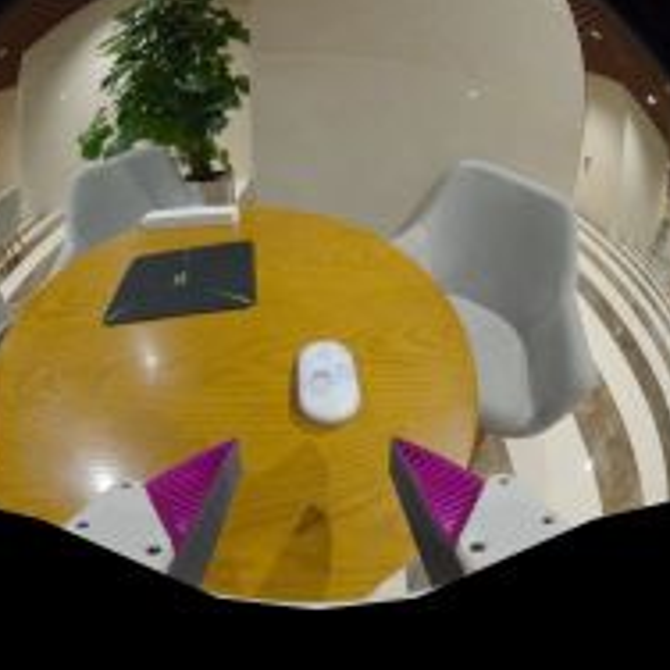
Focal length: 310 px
Relative to the camera, the spot at <222, 197> is deeper than the spot at <283, 390> by 147.2 centimeters.
Along the camera's viewing axis, the spot at <269, 547> is 20.9 centimeters out.
Of the two, the spot at <486, 333> and the spot at <329, 340>, the farther is the spot at <486, 333>.
Measured from the camera, the spot at <525, 408> is 69.1 centimeters away.
The camera sees the spot at <490, 408> at a depth of 70.3 centimeters.
The spot at <222, 197> and the spot at <283, 390> are 187.6 centimeters apart.
